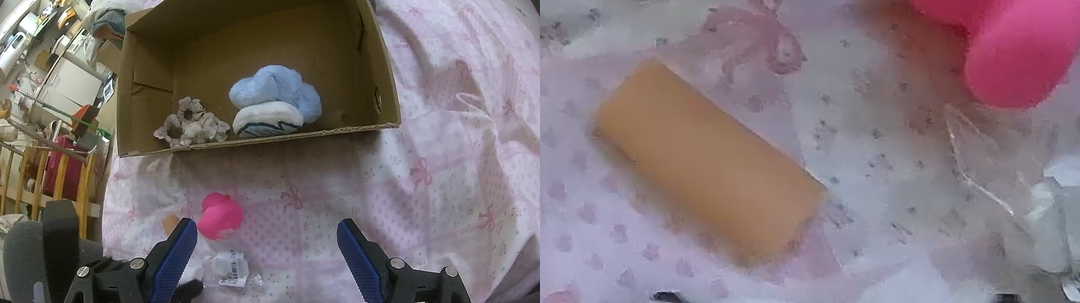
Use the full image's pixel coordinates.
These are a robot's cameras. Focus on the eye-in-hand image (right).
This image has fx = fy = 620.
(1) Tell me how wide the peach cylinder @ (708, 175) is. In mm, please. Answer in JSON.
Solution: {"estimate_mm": 24}
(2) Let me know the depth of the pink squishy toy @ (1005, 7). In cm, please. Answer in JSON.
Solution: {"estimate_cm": 12}
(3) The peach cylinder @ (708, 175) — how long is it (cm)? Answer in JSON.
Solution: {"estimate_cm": 5}
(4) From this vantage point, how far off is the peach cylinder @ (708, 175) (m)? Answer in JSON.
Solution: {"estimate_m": 0.13}
